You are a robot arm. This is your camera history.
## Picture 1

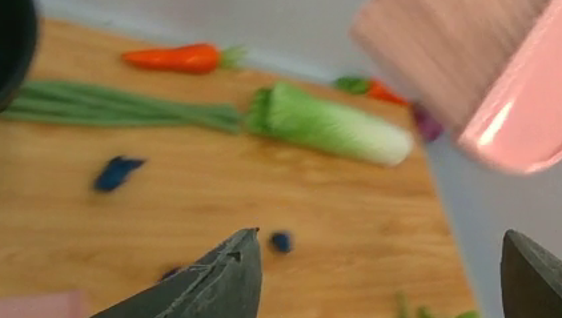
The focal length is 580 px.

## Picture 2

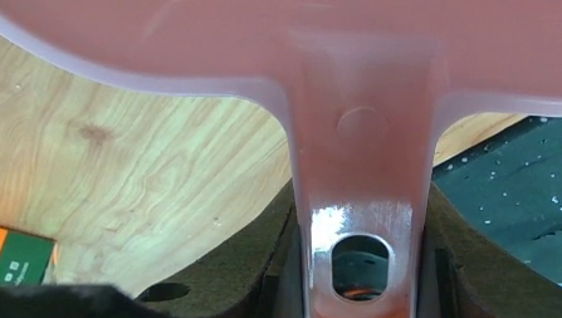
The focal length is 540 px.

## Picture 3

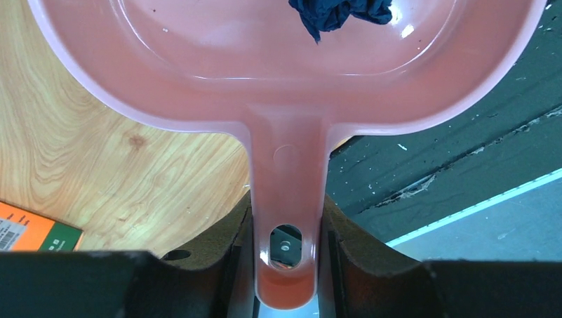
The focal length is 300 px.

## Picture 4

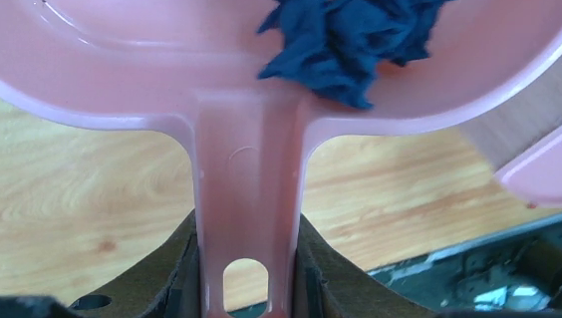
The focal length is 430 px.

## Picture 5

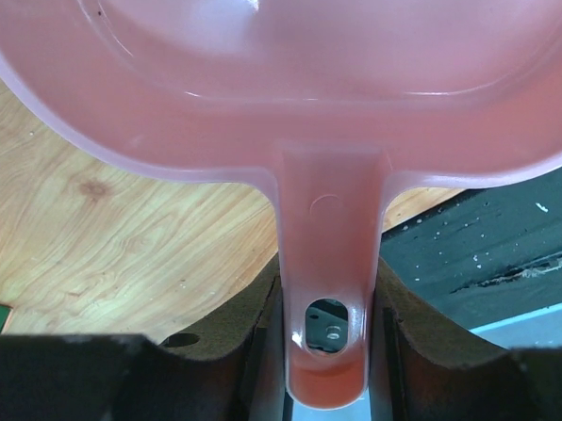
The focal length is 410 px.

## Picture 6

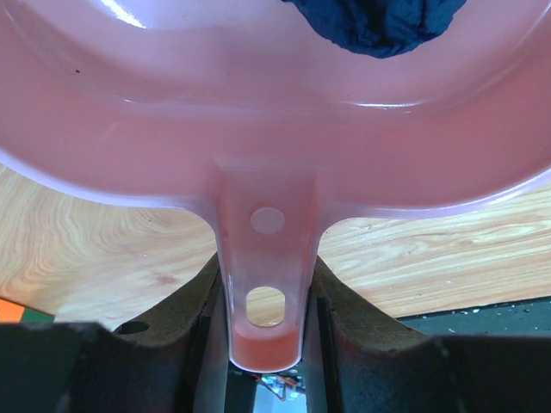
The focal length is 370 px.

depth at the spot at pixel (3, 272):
28.5 centimetres
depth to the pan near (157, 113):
10.1 centimetres
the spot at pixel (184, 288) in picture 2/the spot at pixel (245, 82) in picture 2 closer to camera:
The spot at pixel (184, 288) in picture 2
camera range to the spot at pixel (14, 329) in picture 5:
36.8 centimetres
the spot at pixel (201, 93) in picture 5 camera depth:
11.3 centimetres
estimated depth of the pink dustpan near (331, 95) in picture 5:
10.8 centimetres
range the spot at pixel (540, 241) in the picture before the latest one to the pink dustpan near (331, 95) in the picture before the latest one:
13.9 centimetres
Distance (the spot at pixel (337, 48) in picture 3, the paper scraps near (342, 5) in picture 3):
1.8 centimetres
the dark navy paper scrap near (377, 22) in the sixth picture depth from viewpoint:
8.5 centimetres
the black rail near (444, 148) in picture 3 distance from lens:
20.6 centimetres
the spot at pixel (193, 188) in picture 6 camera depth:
9.4 centimetres
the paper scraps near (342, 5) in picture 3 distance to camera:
9.9 centimetres
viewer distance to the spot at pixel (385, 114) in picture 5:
10.3 centimetres
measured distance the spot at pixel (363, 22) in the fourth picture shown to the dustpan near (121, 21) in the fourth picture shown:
6.2 centimetres
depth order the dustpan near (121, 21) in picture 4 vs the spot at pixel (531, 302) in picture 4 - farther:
The spot at pixel (531, 302) in picture 4
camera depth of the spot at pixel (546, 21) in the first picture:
21.8 centimetres
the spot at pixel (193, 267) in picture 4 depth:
9.6 centimetres
